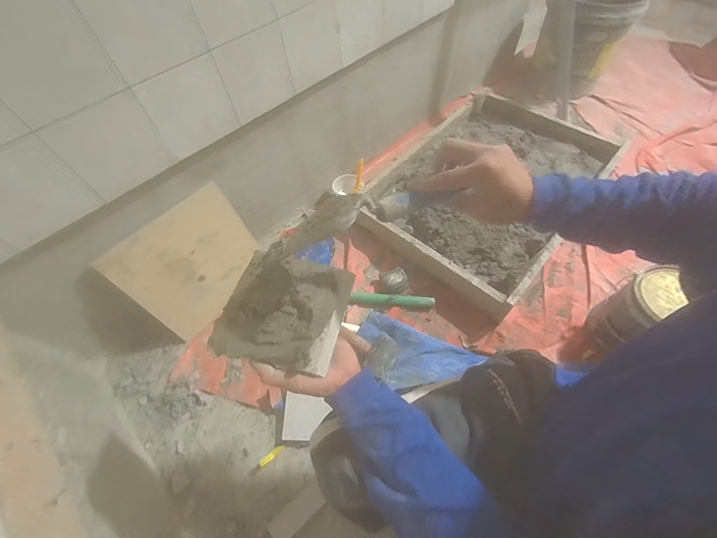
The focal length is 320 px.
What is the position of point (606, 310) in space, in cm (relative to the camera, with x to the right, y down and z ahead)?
(54.6, 9.2, 70.8)

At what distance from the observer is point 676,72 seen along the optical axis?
1.33 meters

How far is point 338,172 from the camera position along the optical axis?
1.04 metres

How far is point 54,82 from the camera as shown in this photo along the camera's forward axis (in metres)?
0.46

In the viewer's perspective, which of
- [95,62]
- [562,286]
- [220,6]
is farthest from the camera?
[562,286]

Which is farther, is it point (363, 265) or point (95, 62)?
point (363, 265)

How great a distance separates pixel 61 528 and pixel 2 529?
66 millimetres

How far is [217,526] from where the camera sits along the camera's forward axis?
0.64m

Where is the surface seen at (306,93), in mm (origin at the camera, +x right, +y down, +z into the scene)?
(-128, -430, 789)

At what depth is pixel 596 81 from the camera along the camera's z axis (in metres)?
1.30

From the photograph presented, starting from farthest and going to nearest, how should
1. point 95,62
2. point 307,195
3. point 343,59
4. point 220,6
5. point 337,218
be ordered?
point 307,195 > point 343,59 > point 220,6 > point 95,62 > point 337,218

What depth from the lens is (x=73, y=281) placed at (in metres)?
0.64

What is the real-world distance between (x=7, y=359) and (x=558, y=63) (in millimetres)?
1723

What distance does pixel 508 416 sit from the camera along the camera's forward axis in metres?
0.44

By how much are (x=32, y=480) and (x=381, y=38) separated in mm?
1084

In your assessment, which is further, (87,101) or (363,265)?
(363,265)

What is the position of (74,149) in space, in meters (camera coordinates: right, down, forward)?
(-0.458, -0.193, 0.519)

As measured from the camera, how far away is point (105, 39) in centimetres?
47.3

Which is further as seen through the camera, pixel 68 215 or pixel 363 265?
pixel 363 265

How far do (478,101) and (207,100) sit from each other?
101.2cm

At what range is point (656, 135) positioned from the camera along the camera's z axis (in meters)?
1.15

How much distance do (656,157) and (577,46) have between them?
0.46 metres

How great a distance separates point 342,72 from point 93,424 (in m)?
0.97
